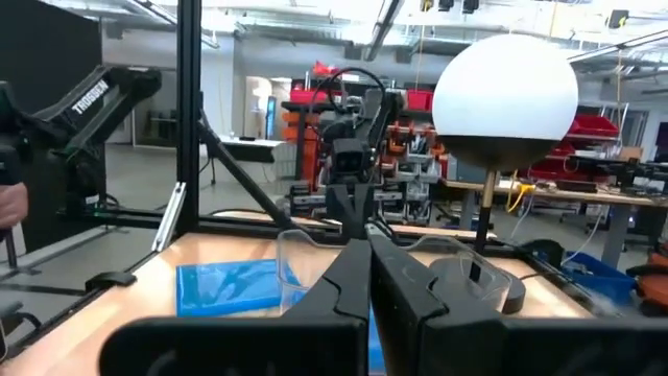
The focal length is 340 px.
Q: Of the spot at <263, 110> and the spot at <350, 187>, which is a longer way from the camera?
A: I'd go with the spot at <263, 110>.
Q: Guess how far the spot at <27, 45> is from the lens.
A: Estimated at 2.11m.
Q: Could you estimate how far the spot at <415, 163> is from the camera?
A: I'd estimate 2.24m.
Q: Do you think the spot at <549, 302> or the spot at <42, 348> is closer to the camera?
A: Closer: the spot at <42, 348>
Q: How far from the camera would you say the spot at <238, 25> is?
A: Maybe 4.67m.
